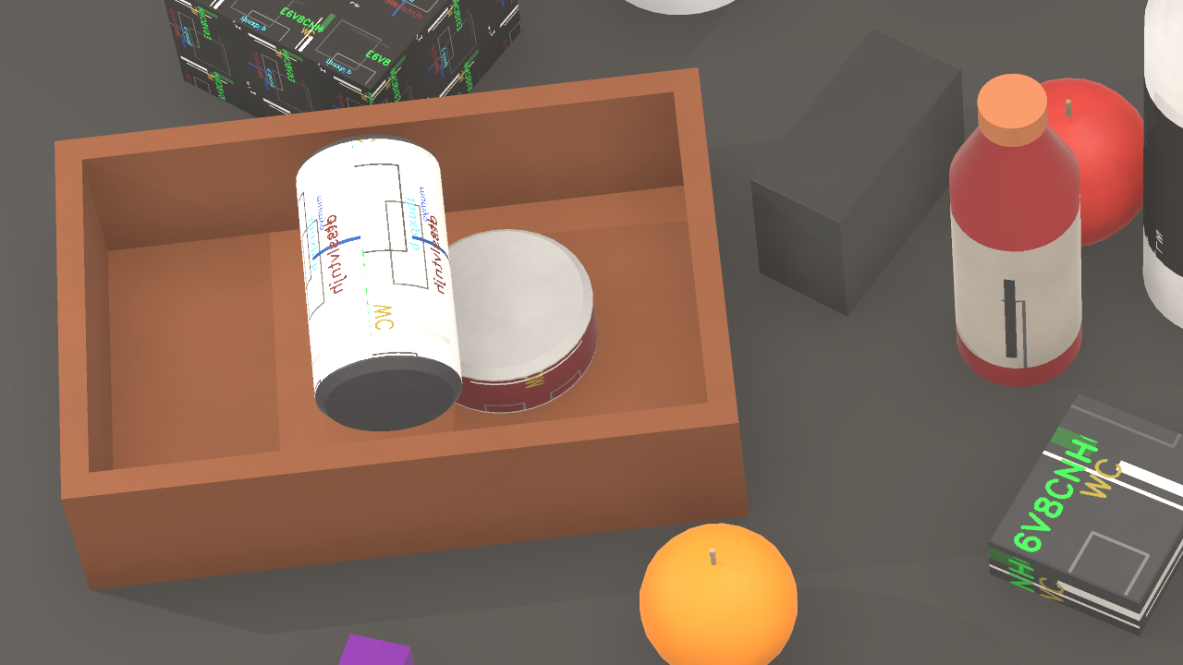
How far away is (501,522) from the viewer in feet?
7.345

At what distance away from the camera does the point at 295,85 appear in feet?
7.730

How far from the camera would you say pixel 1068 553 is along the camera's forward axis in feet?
7.186

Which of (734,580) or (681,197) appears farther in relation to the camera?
(681,197)

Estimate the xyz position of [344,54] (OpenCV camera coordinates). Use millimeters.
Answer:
(-115, -130, 2326)

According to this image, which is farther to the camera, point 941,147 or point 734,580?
point 941,147

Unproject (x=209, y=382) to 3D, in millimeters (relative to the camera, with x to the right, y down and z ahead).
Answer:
(-177, 23, 2315)

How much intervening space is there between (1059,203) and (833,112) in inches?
5.83

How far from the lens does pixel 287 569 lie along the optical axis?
2.255m

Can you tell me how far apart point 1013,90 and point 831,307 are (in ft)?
0.639

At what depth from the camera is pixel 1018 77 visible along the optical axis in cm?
215.8

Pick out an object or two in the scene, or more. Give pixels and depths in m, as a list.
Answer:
- box (1098,516): 2.200 m
- can (519,320): 2.277 m

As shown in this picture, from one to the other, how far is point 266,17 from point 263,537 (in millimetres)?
264

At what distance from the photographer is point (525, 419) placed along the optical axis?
228.8 cm

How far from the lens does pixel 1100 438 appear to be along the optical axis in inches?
87.55

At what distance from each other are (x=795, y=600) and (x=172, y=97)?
443 millimetres

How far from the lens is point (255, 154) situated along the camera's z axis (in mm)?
2313
